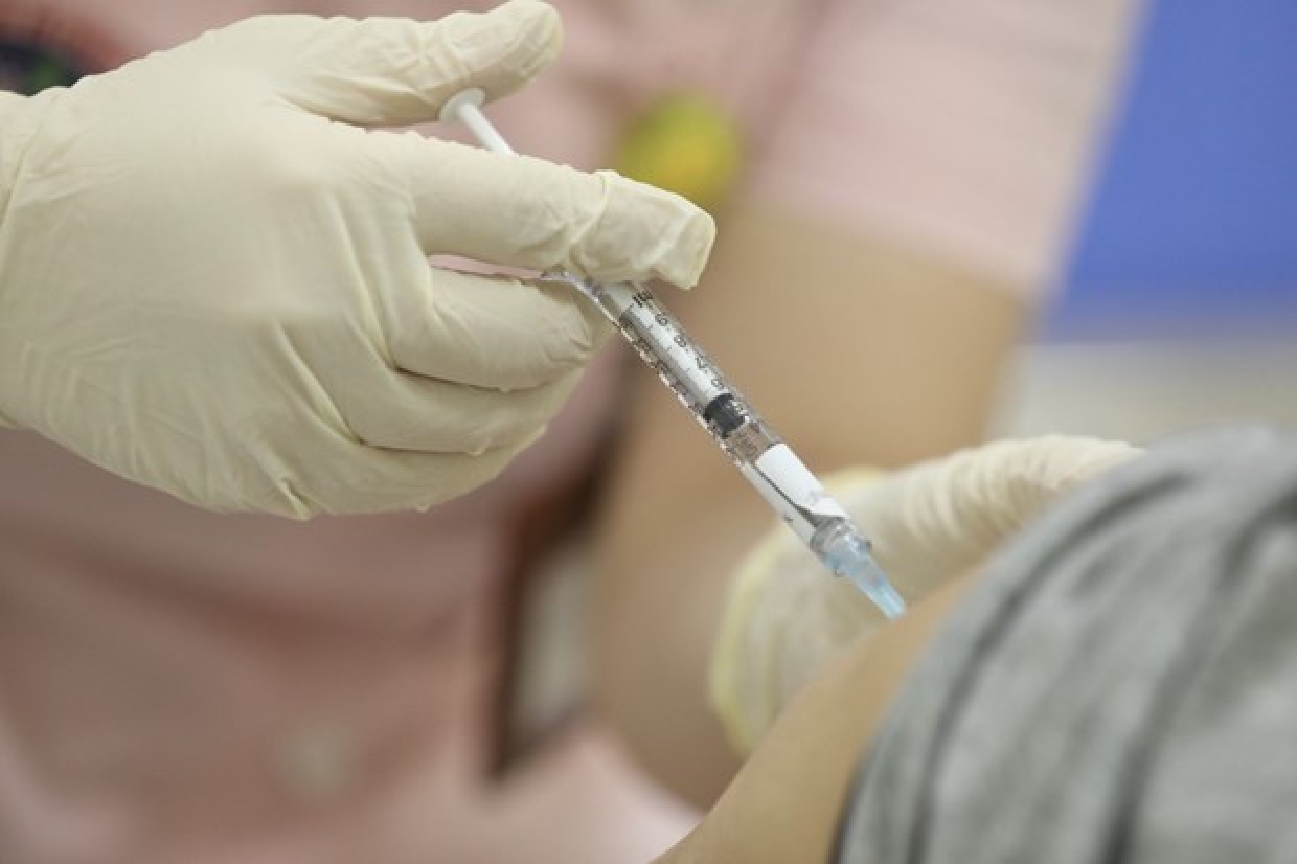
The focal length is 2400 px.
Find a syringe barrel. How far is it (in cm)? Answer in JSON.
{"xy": [680, 367], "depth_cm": 48.3}
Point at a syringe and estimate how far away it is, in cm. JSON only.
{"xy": [718, 408], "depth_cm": 48.6}
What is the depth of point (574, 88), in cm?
59.3
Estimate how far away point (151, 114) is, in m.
0.452
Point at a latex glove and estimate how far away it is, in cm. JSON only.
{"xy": [908, 553], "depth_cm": 49.1}
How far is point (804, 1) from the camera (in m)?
0.649
